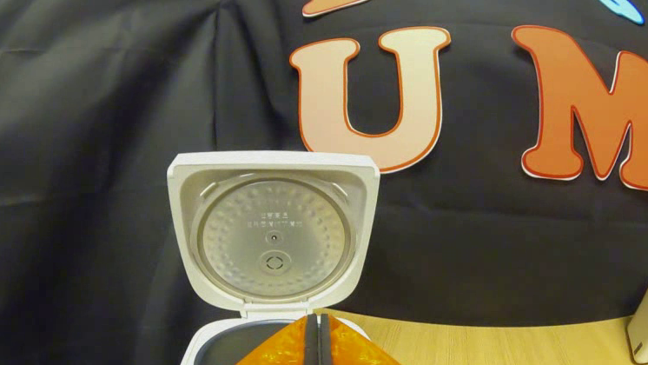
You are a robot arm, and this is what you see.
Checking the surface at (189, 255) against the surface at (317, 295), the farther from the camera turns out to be the surface at (317, 295).
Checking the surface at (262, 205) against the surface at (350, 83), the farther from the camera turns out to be the surface at (350, 83).
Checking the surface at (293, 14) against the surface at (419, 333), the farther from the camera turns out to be the surface at (293, 14).
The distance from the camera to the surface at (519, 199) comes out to thirty-seven centimetres.
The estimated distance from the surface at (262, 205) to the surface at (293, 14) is fifty-seven centimetres.
